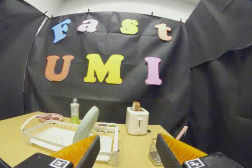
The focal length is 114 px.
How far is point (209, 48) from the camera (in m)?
0.68
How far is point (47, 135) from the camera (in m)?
0.41
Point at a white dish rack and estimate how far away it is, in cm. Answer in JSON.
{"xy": [42, 135], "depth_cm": 39.1}
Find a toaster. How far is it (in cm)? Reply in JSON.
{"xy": [137, 121], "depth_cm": 65.4}
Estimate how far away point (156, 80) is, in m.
1.04
